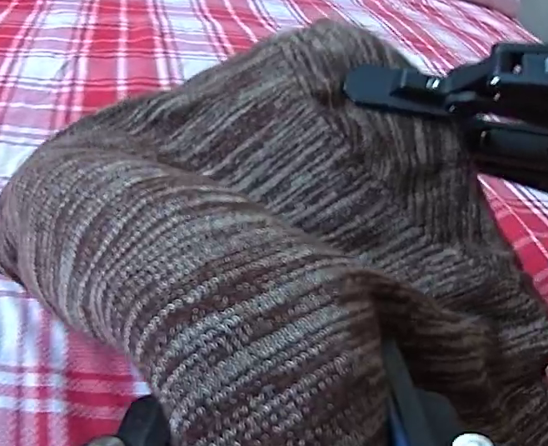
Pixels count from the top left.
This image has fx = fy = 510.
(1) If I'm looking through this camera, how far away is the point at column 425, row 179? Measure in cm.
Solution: 19
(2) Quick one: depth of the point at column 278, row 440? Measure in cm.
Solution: 8
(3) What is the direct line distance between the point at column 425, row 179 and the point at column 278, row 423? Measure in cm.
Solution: 13
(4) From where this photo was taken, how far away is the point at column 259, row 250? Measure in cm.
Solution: 10
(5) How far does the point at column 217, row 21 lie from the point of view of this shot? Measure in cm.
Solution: 67
